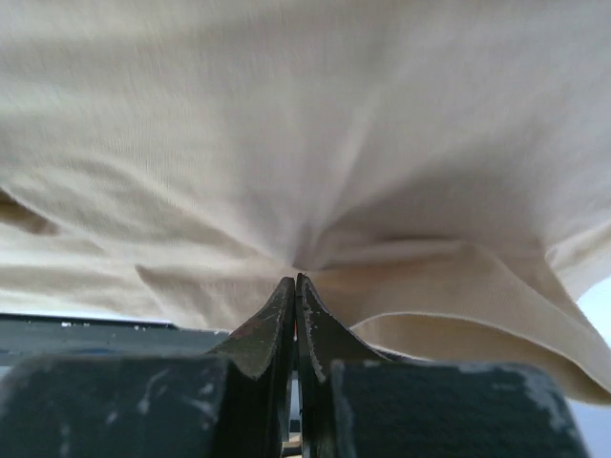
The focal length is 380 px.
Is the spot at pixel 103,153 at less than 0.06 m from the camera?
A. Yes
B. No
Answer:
B
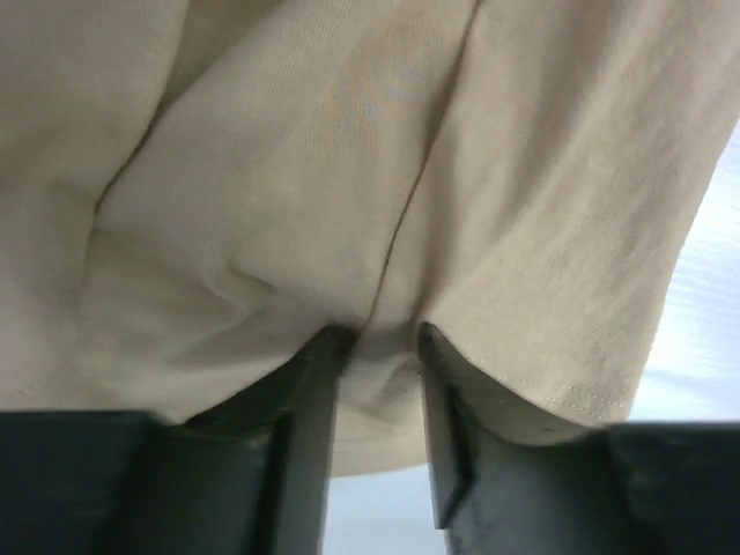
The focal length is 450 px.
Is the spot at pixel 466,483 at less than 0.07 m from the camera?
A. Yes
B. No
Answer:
A
